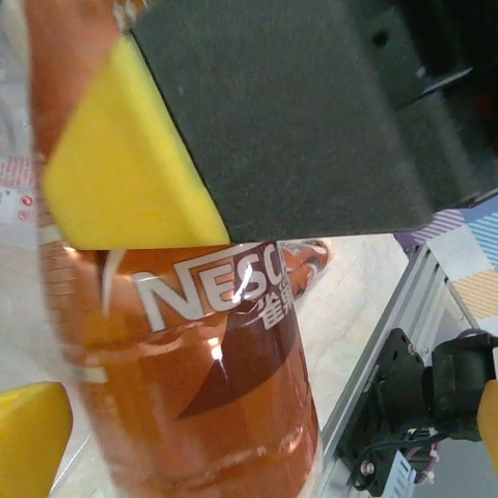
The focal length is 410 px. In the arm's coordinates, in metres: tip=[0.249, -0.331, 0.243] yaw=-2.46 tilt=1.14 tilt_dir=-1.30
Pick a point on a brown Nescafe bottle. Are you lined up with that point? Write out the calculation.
Brown Nescafe bottle: at (181, 342)
Spot straight below the gripper: (274, 404)
Gap right in the image ≈ -0.027 m
Gap up in the image ≈ 0.008 m
Image right, in the arm's axes = (cos(yaw), sin(yaw)) = (cos(-2.46), sin(-2.46)) = (-0.777, -0.630)
Image up, in the arm's axes = (-sin(yaw), cos(yaw)) = (0.630, -0.777)
Move = gap right × image right + gap up × image up = -0.027 × (-0.777, -0.630) + 0.008 × (0.630, -0.777) = (0.026, 0.011) m
Target = tip + move = (0.249, -0.331) + (0.026, 0.011) = (0.275, -0.320) m
Distance to move = √(0.026² + 0.011²) = 0.028 m
Lined up (within 0.02 m)? 0.028 ≥ 0.02, so no
